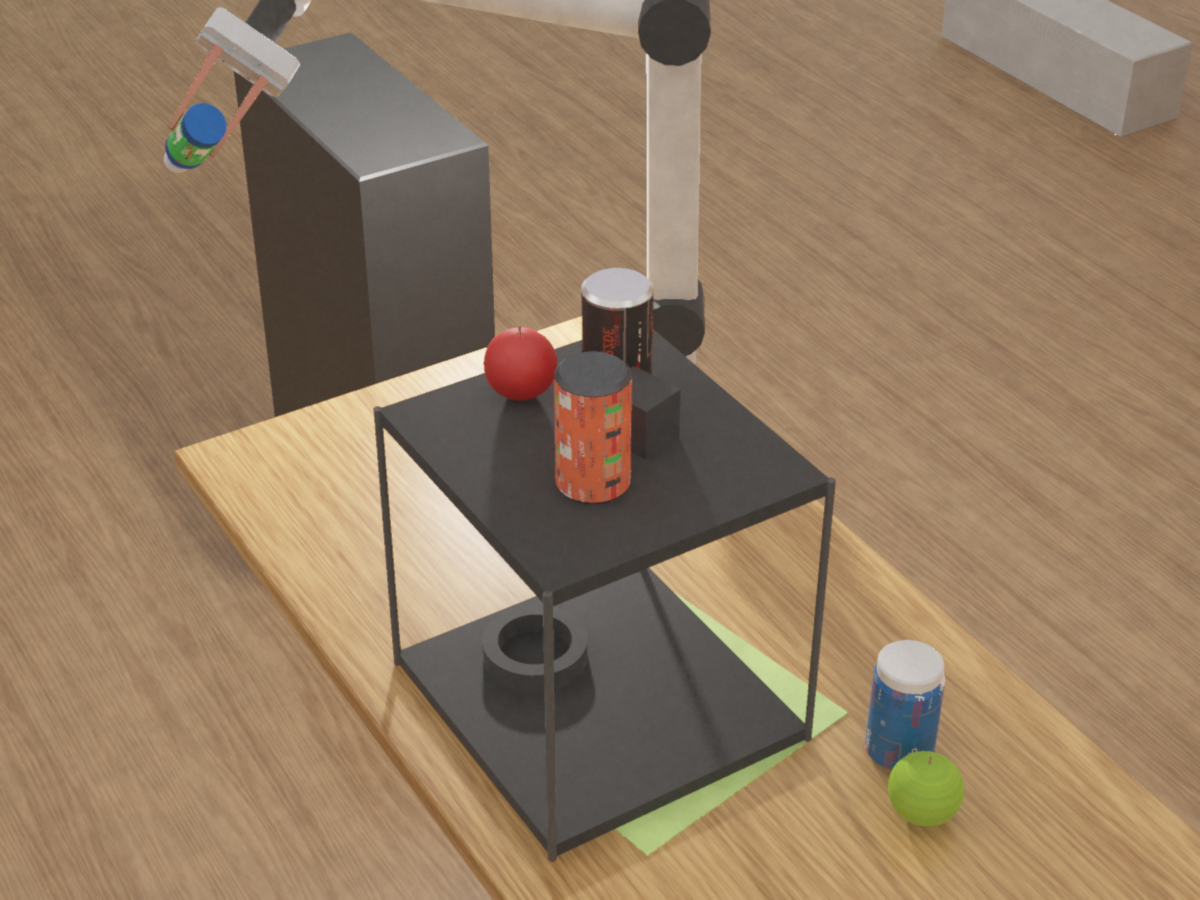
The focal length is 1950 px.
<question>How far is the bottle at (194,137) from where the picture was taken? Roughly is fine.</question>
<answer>7 feet</answer>
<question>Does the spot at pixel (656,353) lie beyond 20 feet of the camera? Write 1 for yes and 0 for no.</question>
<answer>0</answer>
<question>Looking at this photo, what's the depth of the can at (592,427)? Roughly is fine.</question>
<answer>5 feet</answer>
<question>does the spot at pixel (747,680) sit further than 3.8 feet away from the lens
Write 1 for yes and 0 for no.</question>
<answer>1</answer>
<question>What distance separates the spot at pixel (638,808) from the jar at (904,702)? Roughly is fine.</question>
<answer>1 foot</answer>
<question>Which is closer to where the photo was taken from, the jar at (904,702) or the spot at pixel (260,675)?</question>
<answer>the jar at (904,702)</answer>
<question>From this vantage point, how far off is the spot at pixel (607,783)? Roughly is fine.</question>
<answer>6 feet</answer>
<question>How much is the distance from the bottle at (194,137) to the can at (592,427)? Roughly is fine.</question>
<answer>2 feet</answer>
